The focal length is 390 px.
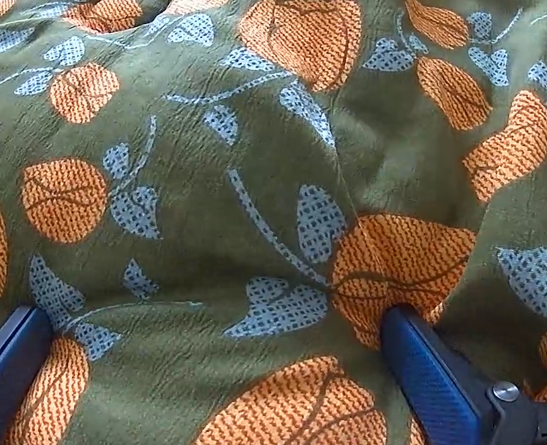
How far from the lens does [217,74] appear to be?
108mm

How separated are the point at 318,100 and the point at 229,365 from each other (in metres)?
0.08

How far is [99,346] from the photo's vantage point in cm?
7.9

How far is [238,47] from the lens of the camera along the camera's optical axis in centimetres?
11.6

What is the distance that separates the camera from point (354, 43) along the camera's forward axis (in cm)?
12.3

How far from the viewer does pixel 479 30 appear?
0.13 meters

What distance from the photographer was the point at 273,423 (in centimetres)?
7.3

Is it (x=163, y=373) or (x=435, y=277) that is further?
(x=435, y=277)

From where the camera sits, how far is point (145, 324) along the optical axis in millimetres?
78

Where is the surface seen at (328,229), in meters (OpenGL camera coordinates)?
(0.013, -0.002, -0.092)

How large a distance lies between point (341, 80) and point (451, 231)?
0.06m

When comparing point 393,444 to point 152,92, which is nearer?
point 393,444

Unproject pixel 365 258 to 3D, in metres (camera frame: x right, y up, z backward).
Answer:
(0.023, -0.009, -0.094)

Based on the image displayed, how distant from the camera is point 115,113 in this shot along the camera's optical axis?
4.11 inches

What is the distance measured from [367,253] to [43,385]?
0.09m

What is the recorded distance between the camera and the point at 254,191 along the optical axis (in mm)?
92

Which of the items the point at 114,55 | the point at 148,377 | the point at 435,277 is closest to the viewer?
the point at 148,377

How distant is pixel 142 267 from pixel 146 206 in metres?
0.01

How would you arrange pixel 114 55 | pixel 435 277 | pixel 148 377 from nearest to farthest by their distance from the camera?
pixel 148 377 → pixel 435 277 → pixel 114 55

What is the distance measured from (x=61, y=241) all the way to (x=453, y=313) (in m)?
0.10

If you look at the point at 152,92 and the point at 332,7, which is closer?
the point at 152,92

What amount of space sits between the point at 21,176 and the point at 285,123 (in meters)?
0.08

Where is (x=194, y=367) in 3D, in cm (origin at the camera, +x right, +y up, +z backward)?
(-1.5, -3.0, -7.6)
